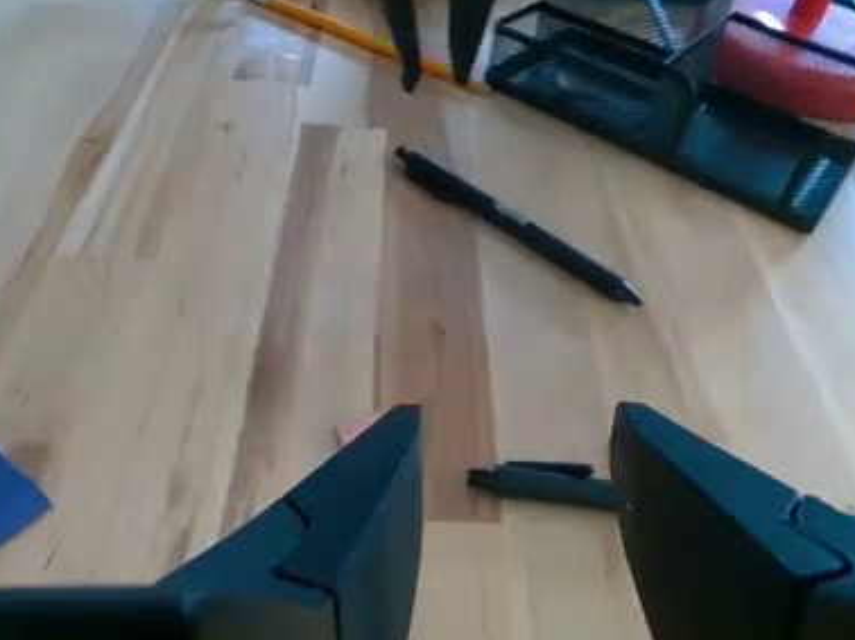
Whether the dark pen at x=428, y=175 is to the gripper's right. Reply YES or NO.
NO

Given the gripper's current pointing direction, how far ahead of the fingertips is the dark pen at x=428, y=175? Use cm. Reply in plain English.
The forward offset of the dark pen at x=428, y=175 from the gripper's fingertips along the gripper's pointing direction is 26.2 cm.

